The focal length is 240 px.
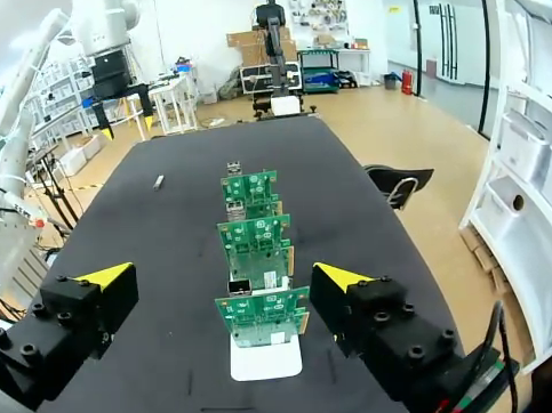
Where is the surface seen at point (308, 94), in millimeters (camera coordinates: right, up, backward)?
(547, 1711, -3426)

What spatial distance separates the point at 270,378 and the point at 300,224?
255mm

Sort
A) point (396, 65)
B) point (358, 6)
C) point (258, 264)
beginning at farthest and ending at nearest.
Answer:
point (396, 65), point (358, 6), point (258, 264)

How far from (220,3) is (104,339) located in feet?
12.657

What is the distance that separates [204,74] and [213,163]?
10.727 ft

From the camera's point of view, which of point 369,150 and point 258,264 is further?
point 369,150

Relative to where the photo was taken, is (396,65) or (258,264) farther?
(396,65)

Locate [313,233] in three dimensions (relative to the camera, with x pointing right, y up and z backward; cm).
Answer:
(6.3, -4.4, -39.4)

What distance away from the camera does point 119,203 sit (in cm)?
48.4

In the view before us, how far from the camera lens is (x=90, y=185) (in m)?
2.032

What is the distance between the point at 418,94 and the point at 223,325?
444.5 cm

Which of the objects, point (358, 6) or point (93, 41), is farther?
point (358, 6)

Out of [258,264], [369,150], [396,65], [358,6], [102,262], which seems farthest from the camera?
[396,65]

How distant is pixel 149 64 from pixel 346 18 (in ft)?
10.779

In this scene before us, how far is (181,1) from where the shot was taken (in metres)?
2.314

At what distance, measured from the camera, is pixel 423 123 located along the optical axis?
243.6 cm

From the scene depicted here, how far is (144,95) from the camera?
1.324 ft

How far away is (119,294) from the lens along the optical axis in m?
0.077

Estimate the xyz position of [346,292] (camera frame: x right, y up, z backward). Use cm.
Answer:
(2.6, -3.1, -8.1)

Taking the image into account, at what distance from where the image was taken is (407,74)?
317.9cm

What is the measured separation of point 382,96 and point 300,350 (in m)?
3.928

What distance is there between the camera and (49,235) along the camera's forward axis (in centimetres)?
141.3

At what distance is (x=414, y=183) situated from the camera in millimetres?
849
